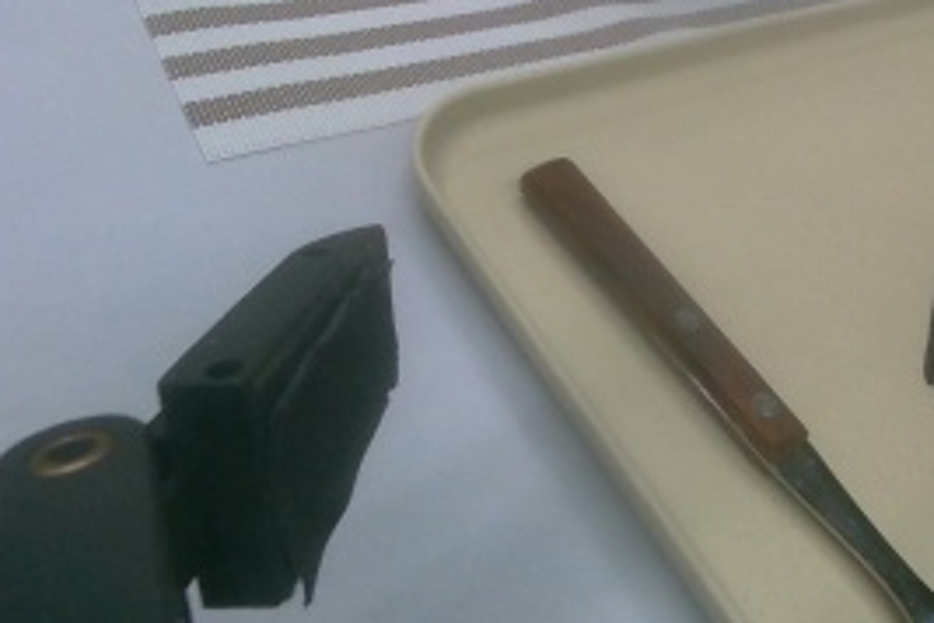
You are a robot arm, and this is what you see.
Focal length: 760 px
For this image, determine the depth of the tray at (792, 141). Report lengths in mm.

257 millimetres

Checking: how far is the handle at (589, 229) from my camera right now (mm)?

196 millimetres

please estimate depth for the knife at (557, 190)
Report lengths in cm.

20.3 centimetres

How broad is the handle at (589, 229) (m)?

0.015 metres

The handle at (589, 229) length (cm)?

9.5 centimetres

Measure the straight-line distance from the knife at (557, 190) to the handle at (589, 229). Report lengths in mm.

15 millimetres

